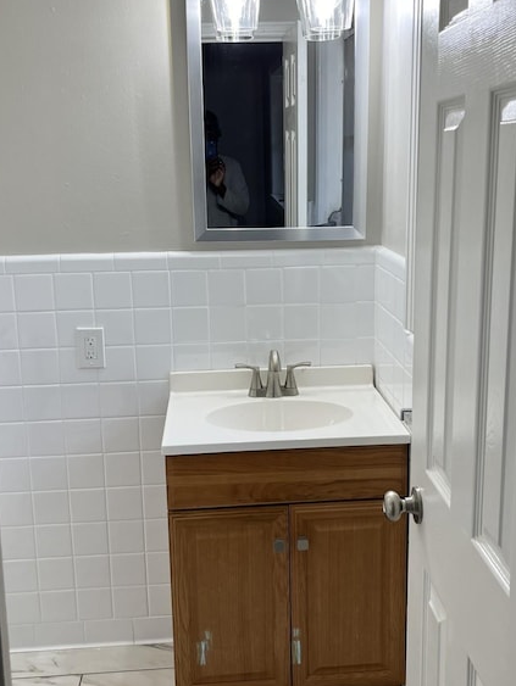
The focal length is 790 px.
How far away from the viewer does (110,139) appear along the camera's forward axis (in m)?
2.42

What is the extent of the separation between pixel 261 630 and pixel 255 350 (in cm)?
85

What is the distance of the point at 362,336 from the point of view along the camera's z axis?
2.62 meters

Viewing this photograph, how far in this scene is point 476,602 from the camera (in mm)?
1173

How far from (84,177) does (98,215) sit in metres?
0.12

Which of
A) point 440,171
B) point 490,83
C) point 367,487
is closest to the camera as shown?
point 490,83

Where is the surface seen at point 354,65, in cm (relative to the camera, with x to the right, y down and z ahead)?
(30, -86, 242)

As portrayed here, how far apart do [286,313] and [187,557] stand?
0.83 m

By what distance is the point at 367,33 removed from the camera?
94.4 inches

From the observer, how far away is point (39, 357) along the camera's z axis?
2.53 meters

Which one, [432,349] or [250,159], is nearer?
[432,349]

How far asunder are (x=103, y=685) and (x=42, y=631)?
0.30m

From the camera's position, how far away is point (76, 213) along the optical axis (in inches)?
96.9

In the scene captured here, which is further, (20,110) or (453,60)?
(20,110)

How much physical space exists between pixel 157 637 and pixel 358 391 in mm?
1090

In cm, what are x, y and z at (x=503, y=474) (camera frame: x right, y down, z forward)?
(33, 18, 106)

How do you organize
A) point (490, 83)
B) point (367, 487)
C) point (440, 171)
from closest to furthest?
1. point (490, 83)
2. point (440, 171)
3. point (367, 487)

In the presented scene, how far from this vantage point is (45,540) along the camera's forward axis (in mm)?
2651

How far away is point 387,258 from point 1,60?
130cm

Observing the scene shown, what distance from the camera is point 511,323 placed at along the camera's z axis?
1.01 meters

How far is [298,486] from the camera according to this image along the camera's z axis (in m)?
2.19

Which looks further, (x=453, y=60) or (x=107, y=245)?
(x=107, y=245)

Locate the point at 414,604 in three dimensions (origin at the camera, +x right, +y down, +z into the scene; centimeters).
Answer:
(31, 52, 158)
